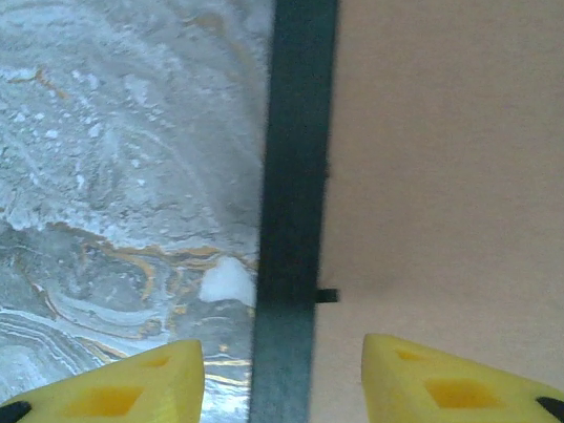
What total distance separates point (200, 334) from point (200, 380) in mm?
60

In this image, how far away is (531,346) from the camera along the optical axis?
0.146m

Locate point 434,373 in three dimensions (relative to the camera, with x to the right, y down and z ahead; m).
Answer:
(0.027, 0.029, 0.073)

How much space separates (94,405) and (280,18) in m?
0.119

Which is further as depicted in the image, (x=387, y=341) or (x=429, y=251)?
(x=429, y=251)

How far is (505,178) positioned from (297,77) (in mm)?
79

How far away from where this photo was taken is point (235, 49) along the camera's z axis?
0.457 ft

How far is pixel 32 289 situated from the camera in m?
0.150

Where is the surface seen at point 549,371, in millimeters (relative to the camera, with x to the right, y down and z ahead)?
(95, 57, 147)

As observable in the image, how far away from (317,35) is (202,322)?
10.8 cm

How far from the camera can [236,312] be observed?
0.487 feet

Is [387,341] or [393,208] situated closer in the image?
[387,341]

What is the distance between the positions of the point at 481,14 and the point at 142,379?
14.6 cm

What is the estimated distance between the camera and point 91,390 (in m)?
0.071

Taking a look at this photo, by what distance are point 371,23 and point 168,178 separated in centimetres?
8.7

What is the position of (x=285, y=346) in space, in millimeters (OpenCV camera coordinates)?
(1, 46, 140)

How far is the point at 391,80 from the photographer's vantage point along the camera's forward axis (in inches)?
5.36

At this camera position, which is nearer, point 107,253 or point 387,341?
point 387,341

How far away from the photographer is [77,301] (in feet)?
0.491

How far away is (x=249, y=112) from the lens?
0.141 meters

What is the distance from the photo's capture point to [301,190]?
0.449 ft
